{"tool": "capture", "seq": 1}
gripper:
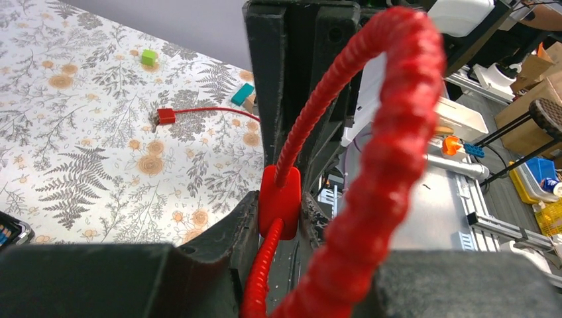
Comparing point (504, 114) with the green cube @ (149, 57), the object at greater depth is point (504, 114).
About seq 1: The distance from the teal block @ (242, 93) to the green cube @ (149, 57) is 23.2 cm.
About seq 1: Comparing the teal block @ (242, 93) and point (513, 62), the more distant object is point (513, 62).
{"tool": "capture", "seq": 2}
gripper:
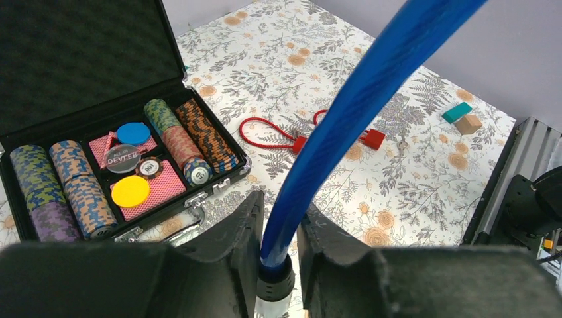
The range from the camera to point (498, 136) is 61.4 cm.
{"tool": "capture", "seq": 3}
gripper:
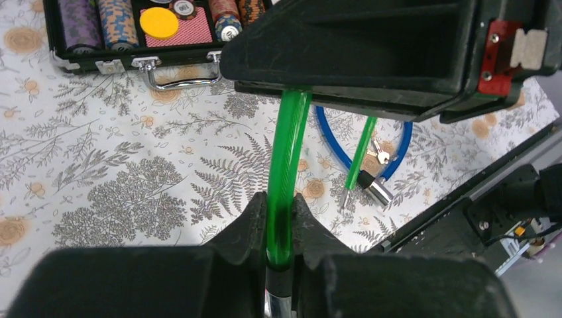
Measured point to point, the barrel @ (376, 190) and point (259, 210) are 34.4 cm apart.
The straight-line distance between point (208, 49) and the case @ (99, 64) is 13.5 cm.
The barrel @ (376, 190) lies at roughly 42.1 cm from the camera.
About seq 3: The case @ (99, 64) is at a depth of 34.9 cm.
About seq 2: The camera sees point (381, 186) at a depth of 50.0 cm.
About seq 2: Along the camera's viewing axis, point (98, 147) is 44.8 cm out.
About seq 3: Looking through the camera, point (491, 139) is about 54.2 cm away.
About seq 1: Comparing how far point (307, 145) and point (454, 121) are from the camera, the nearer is point (307, 145).
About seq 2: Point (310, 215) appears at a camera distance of 10.7 cm.
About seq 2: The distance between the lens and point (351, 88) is 6.9 cm.
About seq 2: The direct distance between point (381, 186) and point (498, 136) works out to 33.4 cm.
